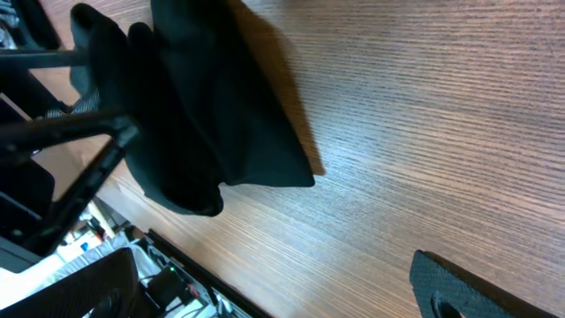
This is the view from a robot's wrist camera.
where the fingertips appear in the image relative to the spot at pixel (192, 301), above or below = above
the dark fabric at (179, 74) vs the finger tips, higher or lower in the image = higher
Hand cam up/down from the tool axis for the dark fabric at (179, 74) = up
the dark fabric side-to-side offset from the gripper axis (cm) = 6.8 to the left
